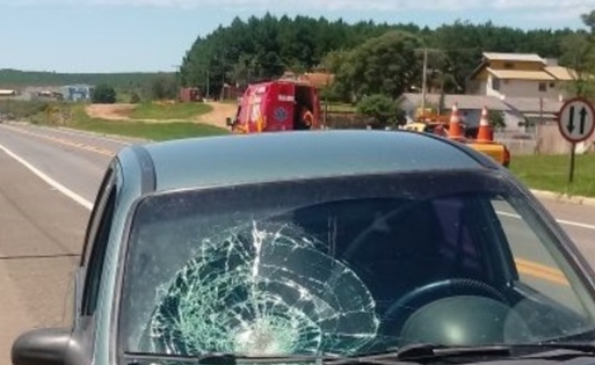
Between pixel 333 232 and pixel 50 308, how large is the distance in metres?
6.98

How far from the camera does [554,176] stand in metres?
28.9

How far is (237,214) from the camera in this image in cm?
404

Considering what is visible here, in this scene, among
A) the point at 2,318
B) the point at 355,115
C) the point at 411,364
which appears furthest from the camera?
the point at 355,115

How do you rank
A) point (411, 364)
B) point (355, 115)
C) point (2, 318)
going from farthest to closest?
point (355, 115), point (2, 318), point (411, 364)

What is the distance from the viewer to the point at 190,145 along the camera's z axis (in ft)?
15.7

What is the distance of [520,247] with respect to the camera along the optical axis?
437 centimetres

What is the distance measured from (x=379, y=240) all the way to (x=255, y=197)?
43 centimetres

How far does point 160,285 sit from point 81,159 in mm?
38156

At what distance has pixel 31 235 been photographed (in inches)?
664

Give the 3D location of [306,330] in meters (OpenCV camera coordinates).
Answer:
(0.03, 0.44, 3.75)

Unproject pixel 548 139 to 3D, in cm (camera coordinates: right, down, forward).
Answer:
(1309, -223, 6593)

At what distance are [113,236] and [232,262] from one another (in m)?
0.39

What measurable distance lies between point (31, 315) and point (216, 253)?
6722 millimetres

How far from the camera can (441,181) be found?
4236mm

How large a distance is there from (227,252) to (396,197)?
595 millimetres

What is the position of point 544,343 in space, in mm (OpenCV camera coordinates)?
(720, 470, 3645)

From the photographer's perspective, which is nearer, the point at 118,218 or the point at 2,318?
the point at 118,218

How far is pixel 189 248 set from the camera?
155 inches

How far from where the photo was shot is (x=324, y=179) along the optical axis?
13.6 feet

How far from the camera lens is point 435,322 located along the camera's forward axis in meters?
3.81

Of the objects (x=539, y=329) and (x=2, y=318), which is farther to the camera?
(x=2, y=318)

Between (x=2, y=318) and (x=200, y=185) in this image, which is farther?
(x=2, y=318)
